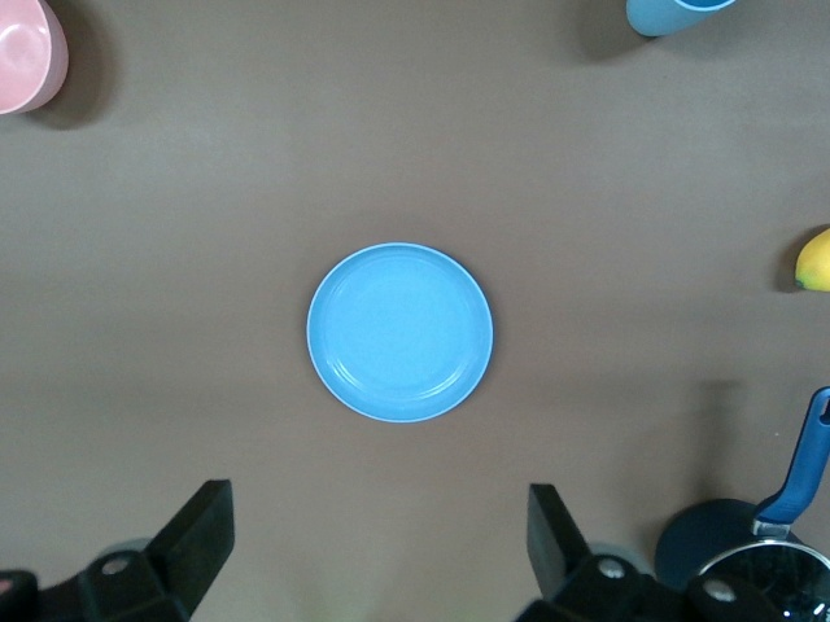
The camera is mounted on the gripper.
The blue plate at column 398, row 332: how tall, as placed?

Approx. 0.6 in.

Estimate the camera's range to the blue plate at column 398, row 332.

Approx. 21.9 in.

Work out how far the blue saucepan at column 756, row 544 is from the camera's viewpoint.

Approx. 20.3 in.

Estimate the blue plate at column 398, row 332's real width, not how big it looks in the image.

Approx. 7.9 in.

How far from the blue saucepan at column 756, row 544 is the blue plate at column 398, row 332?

Approx. 17.1 in.

